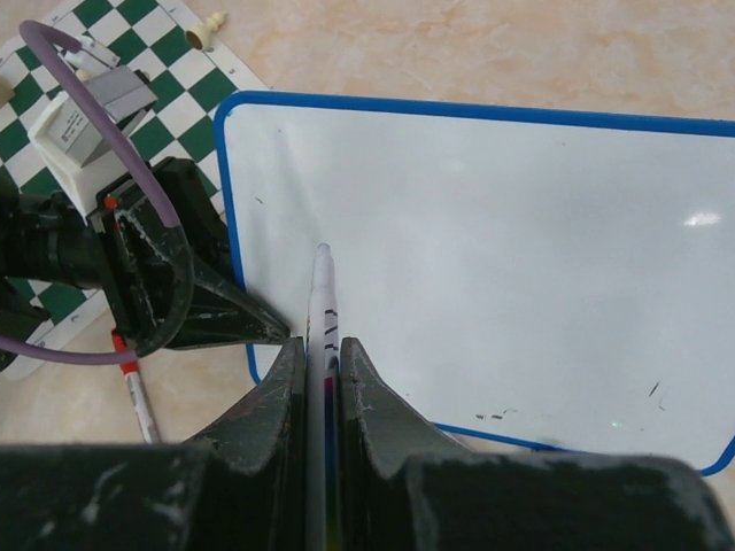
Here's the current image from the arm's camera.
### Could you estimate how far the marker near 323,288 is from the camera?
16.9 centimetres

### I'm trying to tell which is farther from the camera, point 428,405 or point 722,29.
Point 722,29

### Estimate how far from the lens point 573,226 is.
23.3 centimetres

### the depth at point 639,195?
21.8 centimetres

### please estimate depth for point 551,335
27.0 centimetres

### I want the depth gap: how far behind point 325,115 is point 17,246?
4.9 centimetres

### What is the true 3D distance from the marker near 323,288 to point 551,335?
15.5 centimetres

